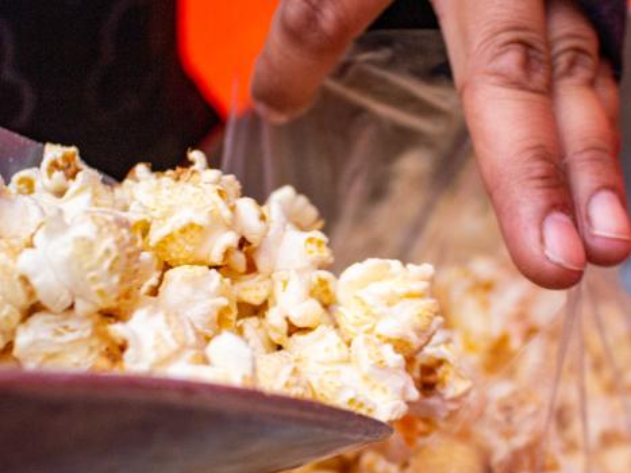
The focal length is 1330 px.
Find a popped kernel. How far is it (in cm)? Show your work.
Location: (84, 262)
Endpoints: (19, 265), (142, 260)
Apparent size = √((142 - 19)² + (265 - 260)²) = 123 px
Actual size ≈ 2.7 cm
Distance from the camera = focal length · actual size / apparent size = 1330 · 2.7 / 123 = 29.2 cm
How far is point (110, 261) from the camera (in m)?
0.291
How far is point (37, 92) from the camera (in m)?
0.401
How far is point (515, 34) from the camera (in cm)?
39.4
